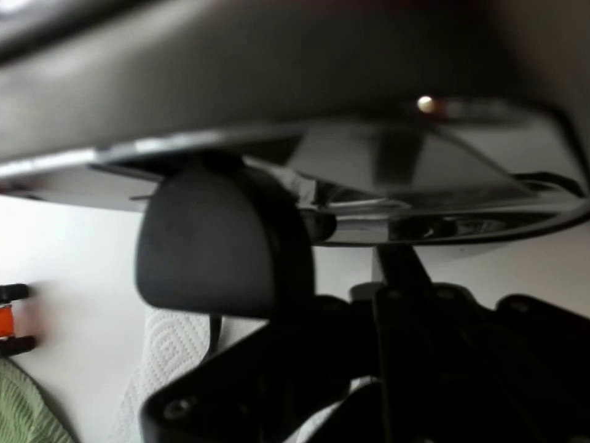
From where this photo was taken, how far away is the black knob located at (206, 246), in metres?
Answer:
0.081 m
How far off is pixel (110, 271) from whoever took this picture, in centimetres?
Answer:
30.5 cm
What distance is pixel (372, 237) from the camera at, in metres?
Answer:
0.179 m
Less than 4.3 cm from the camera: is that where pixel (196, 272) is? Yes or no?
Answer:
no
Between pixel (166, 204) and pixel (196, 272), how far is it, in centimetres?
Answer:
1.4 cm
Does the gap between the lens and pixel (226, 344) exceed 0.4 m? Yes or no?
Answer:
no
